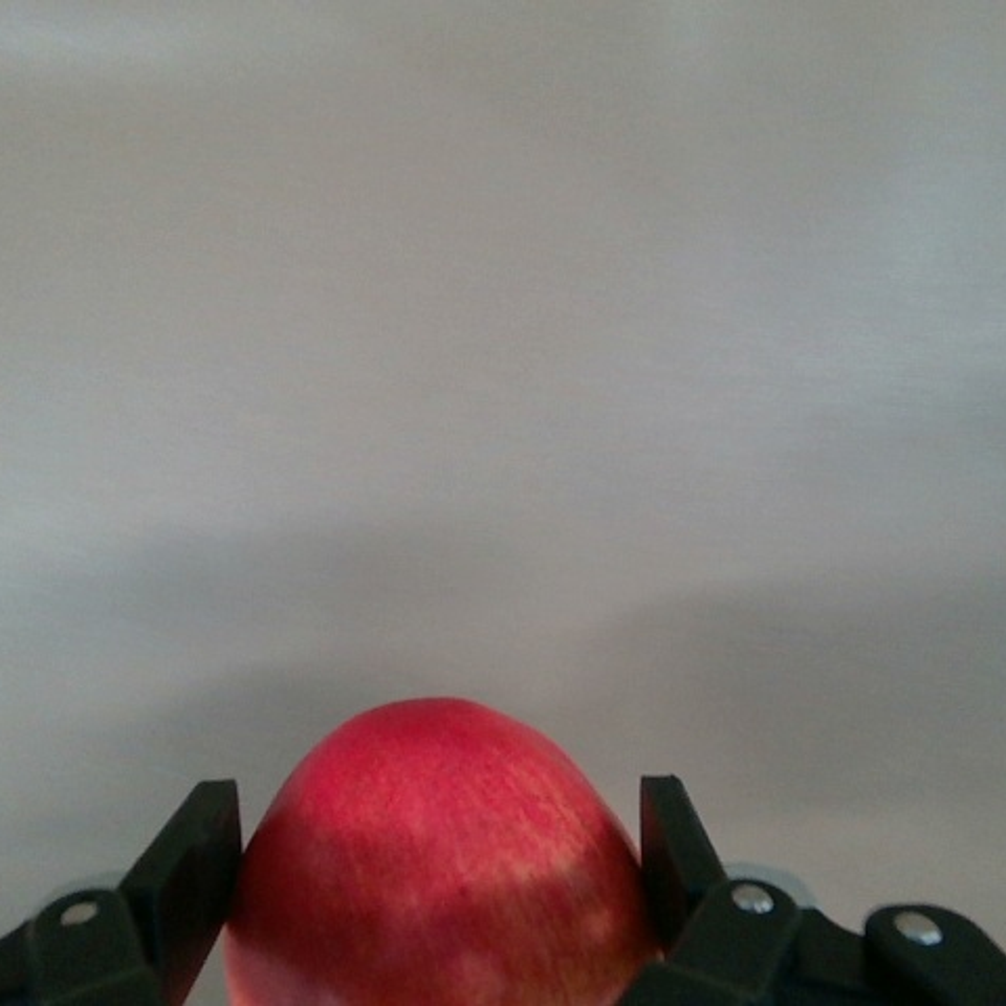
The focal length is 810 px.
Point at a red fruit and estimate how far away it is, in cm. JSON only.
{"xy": [434, 860], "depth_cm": 12.3}
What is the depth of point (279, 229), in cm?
27.6
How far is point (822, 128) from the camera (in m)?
0.261
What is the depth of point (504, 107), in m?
0.269
